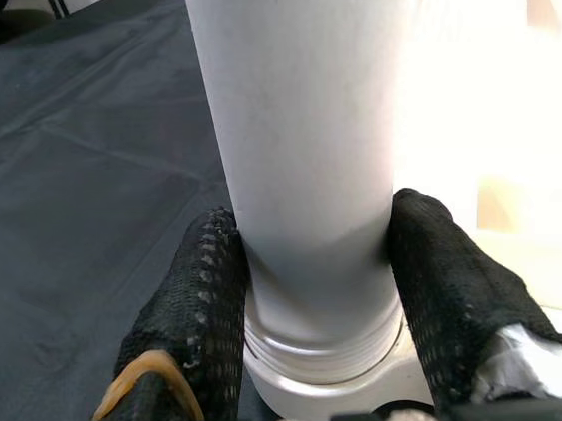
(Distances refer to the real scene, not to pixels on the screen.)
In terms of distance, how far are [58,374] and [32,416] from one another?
0.014 metres

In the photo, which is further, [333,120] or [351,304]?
[351,304]

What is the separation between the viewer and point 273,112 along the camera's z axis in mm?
65

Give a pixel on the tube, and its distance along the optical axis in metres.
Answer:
(299, 109), 0.064 metres

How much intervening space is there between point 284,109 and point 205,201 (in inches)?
5.35

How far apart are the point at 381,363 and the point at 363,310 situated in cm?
2.2

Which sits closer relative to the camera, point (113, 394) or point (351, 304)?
point (113, 394)

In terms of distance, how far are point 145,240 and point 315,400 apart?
0.104m

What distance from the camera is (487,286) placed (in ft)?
0.202

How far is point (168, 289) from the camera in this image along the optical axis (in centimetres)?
7.0

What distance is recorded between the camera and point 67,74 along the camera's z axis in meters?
0.300

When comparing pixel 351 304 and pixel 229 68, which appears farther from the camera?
pixel 351 304

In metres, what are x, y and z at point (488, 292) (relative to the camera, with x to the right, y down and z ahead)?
(0.031, 0.012, 0.060)

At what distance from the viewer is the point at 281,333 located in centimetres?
9.9

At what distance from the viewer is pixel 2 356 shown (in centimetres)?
14.2

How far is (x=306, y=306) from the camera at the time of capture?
91 millimetres

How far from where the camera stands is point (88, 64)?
31.3 cm

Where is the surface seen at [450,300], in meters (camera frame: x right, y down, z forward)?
(0.026, 0.014, 0.062)
